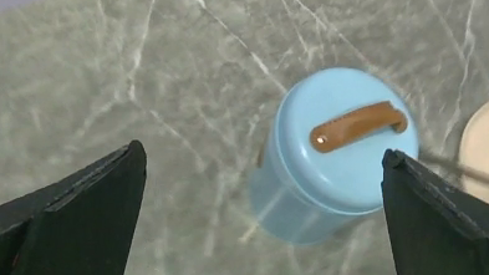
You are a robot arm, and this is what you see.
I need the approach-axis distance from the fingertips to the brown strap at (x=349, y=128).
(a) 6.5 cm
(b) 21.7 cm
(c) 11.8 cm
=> c
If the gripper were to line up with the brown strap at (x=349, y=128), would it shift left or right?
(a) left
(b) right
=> b
